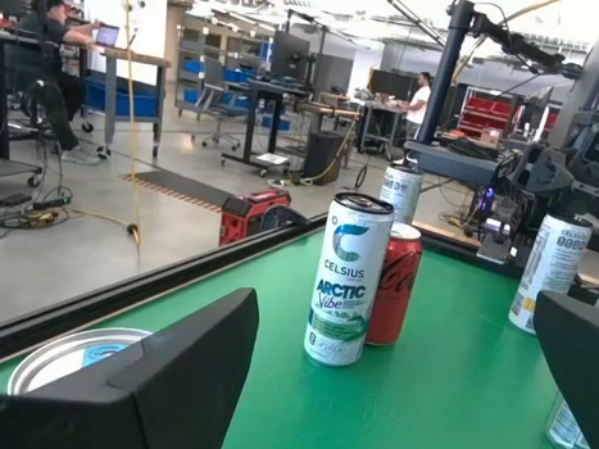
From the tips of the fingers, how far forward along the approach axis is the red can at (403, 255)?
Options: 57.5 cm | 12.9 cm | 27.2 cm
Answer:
27.2 cm
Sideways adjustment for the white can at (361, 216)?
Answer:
Left by 1.0 cm.
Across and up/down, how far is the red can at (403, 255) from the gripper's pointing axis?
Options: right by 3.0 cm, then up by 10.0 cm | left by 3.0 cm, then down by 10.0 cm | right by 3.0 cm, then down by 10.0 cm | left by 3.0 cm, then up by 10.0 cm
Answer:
right by 3.0 cm, then down by 10.0 cm
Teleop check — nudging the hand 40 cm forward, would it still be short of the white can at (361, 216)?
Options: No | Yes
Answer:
No
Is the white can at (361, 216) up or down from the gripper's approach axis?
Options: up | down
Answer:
down
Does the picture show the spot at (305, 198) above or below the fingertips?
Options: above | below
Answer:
above
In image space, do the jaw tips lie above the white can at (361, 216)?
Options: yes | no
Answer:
no
